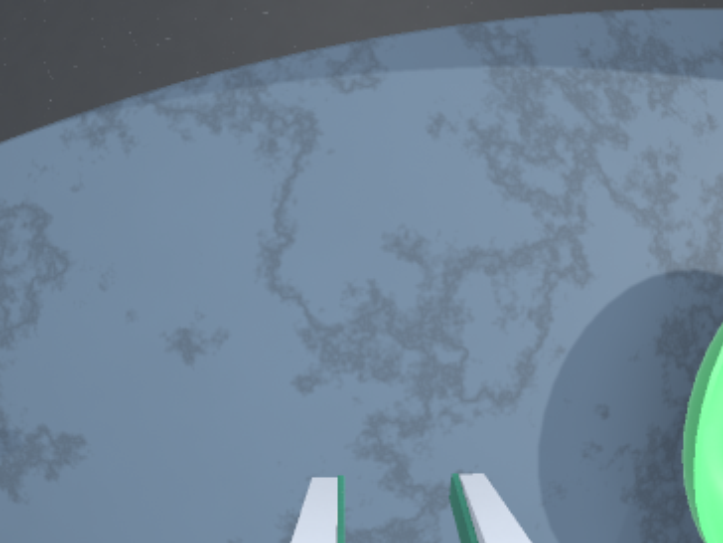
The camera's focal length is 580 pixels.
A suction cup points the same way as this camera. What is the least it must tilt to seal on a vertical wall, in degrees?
85
